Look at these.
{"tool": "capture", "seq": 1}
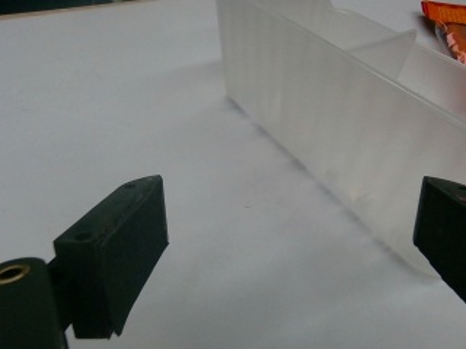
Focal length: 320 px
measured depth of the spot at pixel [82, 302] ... 6.8cm.
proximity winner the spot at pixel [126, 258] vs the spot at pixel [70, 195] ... The spot at pixel [126, 258].
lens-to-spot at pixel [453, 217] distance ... 7.6cm.
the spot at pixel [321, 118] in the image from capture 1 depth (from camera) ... 17.4cm.
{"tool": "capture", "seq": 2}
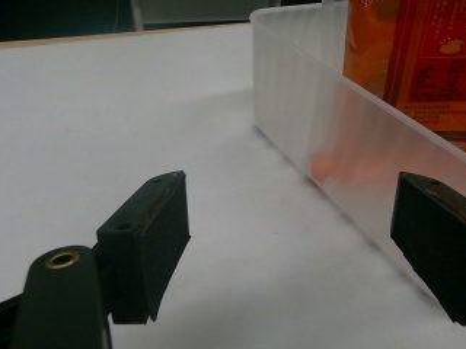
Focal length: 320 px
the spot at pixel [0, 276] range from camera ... 17.6cm.
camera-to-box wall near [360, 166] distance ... 18.1cm.
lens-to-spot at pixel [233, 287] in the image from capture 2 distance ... 17.4cm.
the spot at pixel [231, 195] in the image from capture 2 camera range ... 22.3cm.
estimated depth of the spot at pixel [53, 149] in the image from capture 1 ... 22.4cm.
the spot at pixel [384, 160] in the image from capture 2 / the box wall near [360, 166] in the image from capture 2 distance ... 2.0cm.
